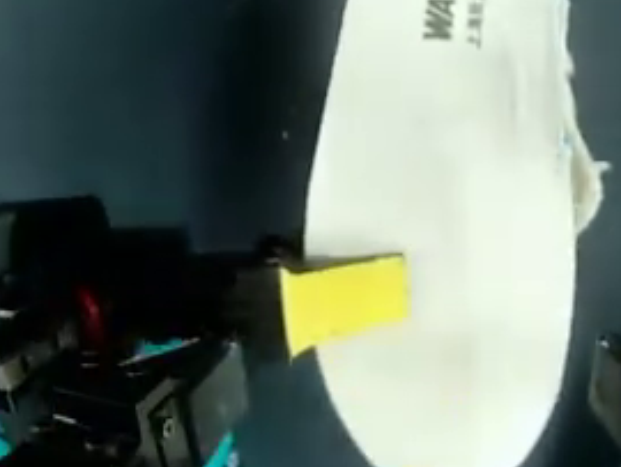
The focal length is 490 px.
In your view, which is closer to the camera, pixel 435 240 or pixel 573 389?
pixel 435 240

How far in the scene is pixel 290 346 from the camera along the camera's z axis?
12.9 cm

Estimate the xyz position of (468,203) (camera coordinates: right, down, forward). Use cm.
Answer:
(4.6, -0.9, 13.8)

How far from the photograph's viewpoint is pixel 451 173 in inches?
5.43

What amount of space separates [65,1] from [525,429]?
40.5 cm

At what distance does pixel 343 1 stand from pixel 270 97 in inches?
3.08

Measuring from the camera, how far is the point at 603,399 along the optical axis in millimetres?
92

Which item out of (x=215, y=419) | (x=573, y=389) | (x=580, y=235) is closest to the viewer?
(x=215, y=419)

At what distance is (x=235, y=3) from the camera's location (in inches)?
11.45

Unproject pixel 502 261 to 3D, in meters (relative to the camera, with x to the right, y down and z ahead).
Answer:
(0.057, 0.009, 0.139)

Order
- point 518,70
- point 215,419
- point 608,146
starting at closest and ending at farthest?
point 215,419
point 518,70
point 608,146

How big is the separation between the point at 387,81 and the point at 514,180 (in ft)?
0.158

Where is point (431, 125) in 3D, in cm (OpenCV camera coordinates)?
(3.5, -3.2, 13.7)

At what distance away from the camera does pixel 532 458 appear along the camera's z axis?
1.243 feet

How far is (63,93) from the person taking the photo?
1.144 feet

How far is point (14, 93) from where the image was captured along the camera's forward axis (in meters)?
0.363

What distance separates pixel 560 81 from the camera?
12.8 cm

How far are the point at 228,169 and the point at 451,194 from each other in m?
0.222

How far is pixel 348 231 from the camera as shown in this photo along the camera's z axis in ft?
0.474

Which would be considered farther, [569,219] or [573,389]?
[573,389]

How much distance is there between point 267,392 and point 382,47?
1.108ft

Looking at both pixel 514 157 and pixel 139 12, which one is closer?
pixel 514 157

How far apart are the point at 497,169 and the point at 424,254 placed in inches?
1.33
